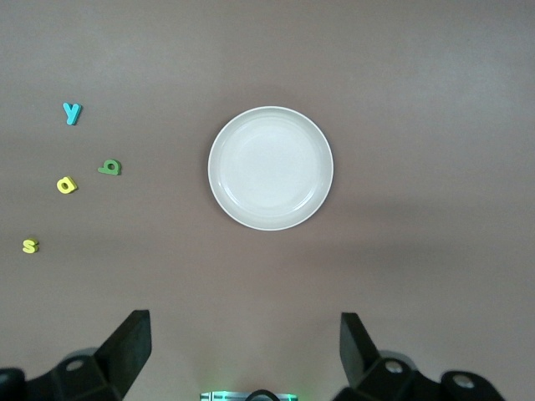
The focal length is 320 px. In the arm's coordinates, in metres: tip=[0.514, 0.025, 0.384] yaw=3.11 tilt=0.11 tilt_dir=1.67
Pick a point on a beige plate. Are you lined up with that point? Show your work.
Beige plate: pixel (270, 166)
Spot straight below the gripper: (257, 187)
Offset right in the picture ≈ 0.022 m
Offset up in the picture ≈ 0.034 m
Picture right, in the arm's axes = (cos(yaw), sin(yaw)) = (cos(3.11), sin(3.11)) = (-1.000, 0.032)
Picture up, in the arm's axes = (-sin(yaw), cos(yaw)) = (-0.032, -1.000)
Move = offset right × picture right + offset up × picture up = 0.022 × (-1.000, 0.032) + 0.034 × (-0.032, -1.000) = (-0.023, -0.033) m
Goal = tip + move = (0.514, 0.025) + (-0.023, -0.033) = (0.491, -0.008) m
Length of the move = √((-0.023)² + (-0.033)²) = 0.040 m
Lined up (within 0.02 m)? 0.040 ≥ 0.02, so no
